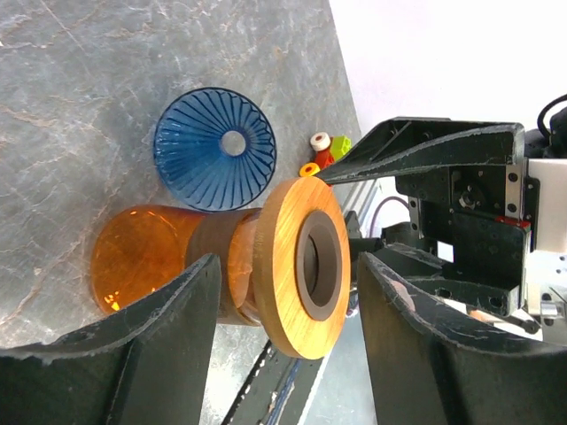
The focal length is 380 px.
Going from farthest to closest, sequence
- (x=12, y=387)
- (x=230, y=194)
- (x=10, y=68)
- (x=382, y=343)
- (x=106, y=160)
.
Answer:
1. (x=230, y=194)
2. (x=106, y=160)
3. (x=10, y=68)
4. (x=382, y=343)
5. (x=12, y=387)

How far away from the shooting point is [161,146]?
301 mm

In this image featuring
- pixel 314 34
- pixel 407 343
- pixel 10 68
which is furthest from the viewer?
pixel 314 34

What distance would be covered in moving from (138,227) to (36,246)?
63 mm

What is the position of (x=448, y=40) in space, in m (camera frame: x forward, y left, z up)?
(0.659, -0.289, 0.301)

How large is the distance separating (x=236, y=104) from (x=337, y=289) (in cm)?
16.3

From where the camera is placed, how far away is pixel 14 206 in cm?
21.2

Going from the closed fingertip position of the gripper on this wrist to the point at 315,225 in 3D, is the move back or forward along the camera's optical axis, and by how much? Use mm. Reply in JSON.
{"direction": "forward", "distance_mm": 64}

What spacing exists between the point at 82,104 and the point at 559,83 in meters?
0.722

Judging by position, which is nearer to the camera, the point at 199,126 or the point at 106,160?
the point at 106,160

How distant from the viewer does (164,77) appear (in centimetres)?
31.5

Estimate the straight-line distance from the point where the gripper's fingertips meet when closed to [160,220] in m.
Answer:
0.139

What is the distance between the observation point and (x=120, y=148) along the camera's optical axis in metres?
0.273

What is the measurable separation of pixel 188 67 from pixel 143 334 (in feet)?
1.020

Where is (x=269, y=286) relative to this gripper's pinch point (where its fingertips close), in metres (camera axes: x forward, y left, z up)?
(0.020, 0.007, -0.014)

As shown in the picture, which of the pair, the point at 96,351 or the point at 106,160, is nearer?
the point at 96,351

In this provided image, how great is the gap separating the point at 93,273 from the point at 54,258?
0.087 ft

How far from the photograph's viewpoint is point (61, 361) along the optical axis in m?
0.048

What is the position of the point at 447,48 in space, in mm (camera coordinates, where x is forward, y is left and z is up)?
(666, -290, 290)

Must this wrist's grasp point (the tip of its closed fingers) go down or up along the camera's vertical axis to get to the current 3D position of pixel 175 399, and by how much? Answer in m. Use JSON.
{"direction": "down", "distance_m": 0.026}

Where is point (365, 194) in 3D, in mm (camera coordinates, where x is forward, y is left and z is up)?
(766, -165, 36)

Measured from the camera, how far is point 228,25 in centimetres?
39.8

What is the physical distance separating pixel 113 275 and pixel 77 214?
0.150ft

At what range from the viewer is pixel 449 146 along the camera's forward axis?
0.738 feet

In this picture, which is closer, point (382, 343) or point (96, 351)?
point (96, 351)

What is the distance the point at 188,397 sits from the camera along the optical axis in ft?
0.336

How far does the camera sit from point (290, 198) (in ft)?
0.620
